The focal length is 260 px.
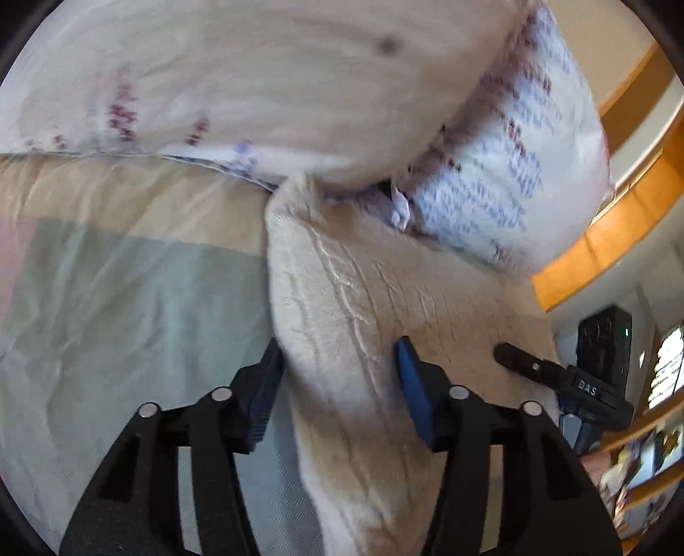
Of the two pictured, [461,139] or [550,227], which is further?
[550,227]

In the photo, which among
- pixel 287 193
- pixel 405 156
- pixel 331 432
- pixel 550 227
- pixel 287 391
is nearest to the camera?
pixel 331 432

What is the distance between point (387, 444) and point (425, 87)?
0.681ft

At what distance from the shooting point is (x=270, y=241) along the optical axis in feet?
0.472

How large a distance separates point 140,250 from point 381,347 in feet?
0.449

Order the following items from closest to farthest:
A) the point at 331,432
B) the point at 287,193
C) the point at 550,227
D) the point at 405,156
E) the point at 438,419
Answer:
the point at 438,419 < the point at 331,432 < the point at 287,193 < the point at 405,156 < the point at 550,227

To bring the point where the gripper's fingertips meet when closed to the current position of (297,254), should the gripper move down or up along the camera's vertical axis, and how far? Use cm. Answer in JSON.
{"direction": "up", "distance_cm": 4.8}

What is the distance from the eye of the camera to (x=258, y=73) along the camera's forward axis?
4.01 inches

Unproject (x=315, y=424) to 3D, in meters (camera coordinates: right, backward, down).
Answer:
(-0.009, -0.094, 0.058)

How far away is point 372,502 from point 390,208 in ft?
0.786

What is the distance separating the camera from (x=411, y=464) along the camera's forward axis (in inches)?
3.37

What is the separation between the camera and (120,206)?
0.113 meters

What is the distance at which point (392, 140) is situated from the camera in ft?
0.566

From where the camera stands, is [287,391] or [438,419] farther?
[287,391]

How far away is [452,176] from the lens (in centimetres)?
24.7

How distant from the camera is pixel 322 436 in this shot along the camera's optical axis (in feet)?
0.300

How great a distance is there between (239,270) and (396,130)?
144 millimetres

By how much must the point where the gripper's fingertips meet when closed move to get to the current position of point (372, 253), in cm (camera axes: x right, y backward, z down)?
(2.2, -3.6, -5.2)

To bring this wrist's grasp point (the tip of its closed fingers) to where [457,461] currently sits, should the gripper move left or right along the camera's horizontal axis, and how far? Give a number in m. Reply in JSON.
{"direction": "right", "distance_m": 0.030}

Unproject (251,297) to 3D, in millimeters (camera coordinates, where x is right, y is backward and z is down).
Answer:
(-49, -141, 10)

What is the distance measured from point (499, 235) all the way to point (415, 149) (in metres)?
0.185

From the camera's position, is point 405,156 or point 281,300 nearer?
point 281,300

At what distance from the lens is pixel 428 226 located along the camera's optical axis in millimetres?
285

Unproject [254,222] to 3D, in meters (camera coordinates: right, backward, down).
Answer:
(-0.058, -0.170, -0.039)

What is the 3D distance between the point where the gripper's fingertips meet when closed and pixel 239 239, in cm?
9.1

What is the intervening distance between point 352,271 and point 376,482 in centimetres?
10.1

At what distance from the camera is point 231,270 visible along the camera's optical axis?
142 mm
